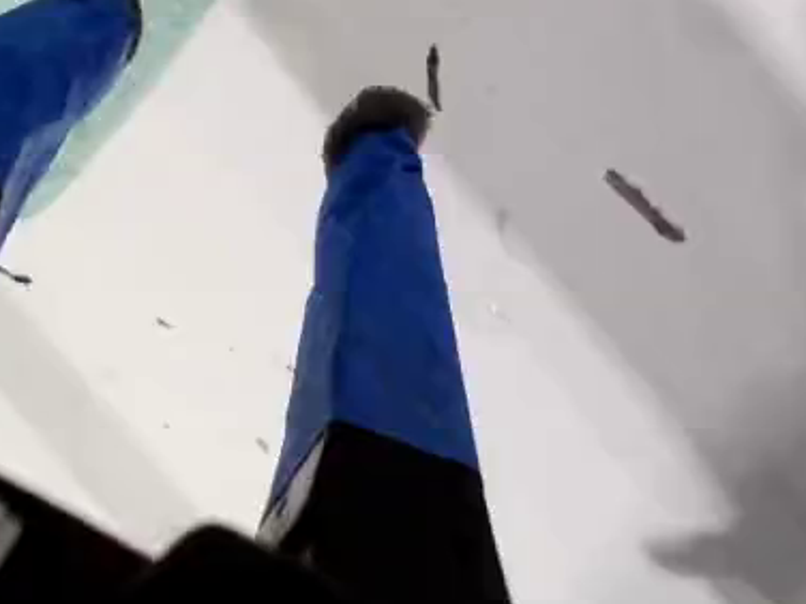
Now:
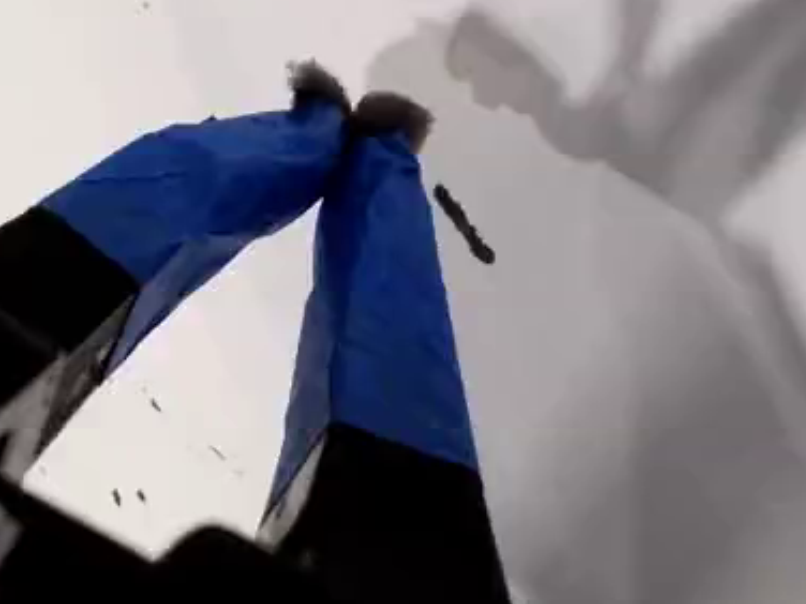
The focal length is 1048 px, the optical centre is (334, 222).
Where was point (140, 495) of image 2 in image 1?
hidden
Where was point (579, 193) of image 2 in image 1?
[779, 159]
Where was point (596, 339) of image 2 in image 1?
out of view
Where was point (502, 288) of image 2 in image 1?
[696, 248]
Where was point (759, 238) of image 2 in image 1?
out of view
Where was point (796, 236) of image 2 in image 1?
out of view
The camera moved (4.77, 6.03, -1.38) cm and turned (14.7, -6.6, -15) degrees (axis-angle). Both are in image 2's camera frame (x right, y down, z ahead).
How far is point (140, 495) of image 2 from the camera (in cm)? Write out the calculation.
Match in image 1: hidden, so can't triangulate
Depth ≈ 27.0 cm
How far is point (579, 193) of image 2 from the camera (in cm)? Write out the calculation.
Match in image 1: (779, 159)
Lens distortion: small
Without the rotation = (779, 159) rotated by (-14.7, 6.6, 15) degrees = (911, 579)
Parallax in y = 579 − 193 = 386 px
Pixels from centre = 579 − 222 = 357 px
Depth = (focal length × move down − pixels from centre × move ahead) / parallax = (1048 × 6.03 − 357 × (-1.38)) / 386 = (6319.44 − (-492.66)) / 386 = 6812.1 / 386 = 17.6 cm
